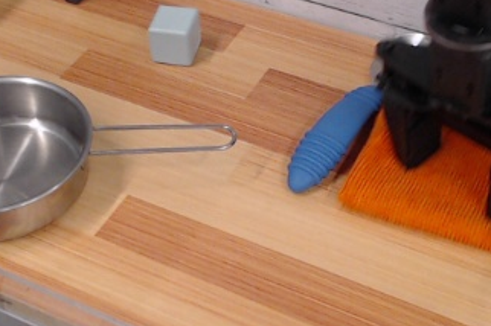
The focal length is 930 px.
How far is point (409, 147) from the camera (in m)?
0.460
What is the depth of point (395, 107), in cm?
44.2
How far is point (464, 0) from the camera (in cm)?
36.4
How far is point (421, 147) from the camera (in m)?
0.470
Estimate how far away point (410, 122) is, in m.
0.448
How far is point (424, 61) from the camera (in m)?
0.432
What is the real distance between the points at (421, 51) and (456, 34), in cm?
6.0
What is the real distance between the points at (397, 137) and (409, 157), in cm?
1.4
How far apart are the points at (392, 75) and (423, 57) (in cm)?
2.1
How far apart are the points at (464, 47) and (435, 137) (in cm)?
11.1
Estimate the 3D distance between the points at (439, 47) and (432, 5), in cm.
1.8
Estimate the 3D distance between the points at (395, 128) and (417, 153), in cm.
2.4
